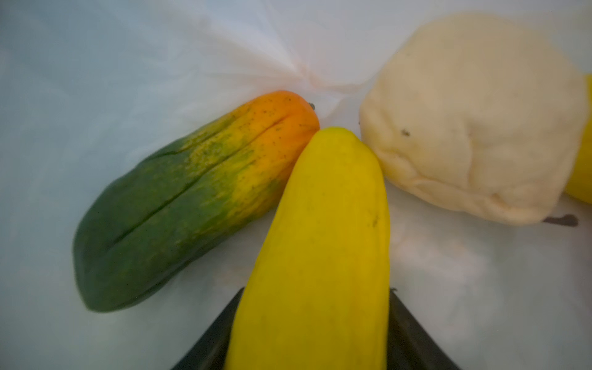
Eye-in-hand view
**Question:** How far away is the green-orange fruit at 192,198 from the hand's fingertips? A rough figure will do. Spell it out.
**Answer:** Seven centimetres.

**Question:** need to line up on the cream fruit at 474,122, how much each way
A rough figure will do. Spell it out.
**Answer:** Right five centimetres, up seven centimetres.

